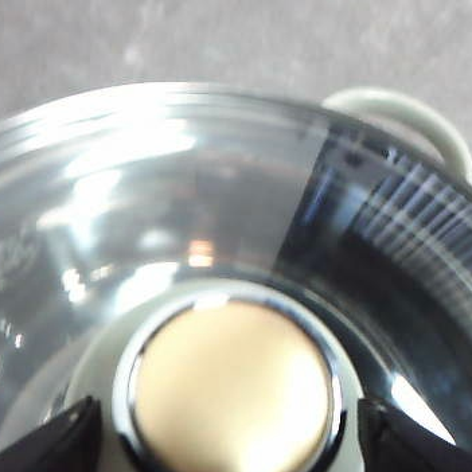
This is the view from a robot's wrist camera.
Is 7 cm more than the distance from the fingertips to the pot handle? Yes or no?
no

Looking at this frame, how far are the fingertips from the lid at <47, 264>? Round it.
12 cm

